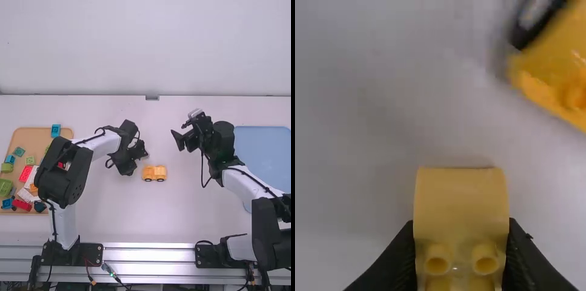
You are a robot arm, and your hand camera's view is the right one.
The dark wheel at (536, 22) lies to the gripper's right.
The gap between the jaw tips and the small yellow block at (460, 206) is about 1 in.
